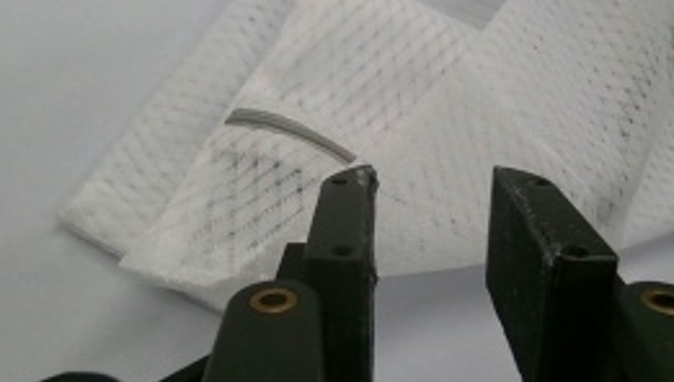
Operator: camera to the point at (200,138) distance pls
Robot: approx. 7.6 in
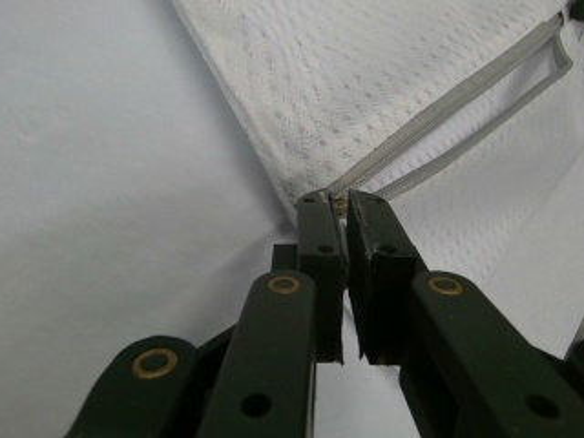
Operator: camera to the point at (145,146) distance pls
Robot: approx. 4.2 in
